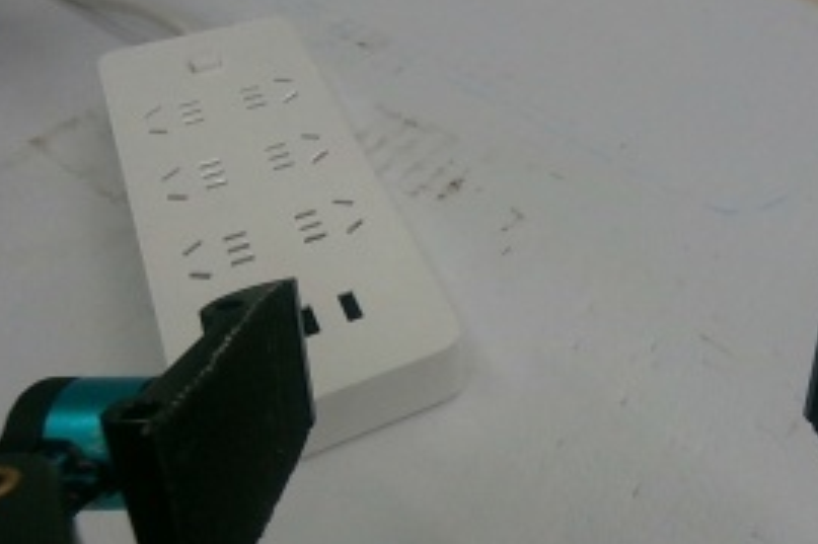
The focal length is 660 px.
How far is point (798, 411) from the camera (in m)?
0.228
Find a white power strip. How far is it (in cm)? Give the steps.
Location: (263, 208)
Edges: (150, 290), (376, 177)
Span in pixels = sqrt((376 - 150)**2 + (290 - 177)**2) = 253 px
Real span ~ 8.8 cm
Depth = focal length * real span / span in pixels = 660 * 8.8 / 253 = 23.0 cm
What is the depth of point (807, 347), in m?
0.245
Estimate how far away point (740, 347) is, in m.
0.244
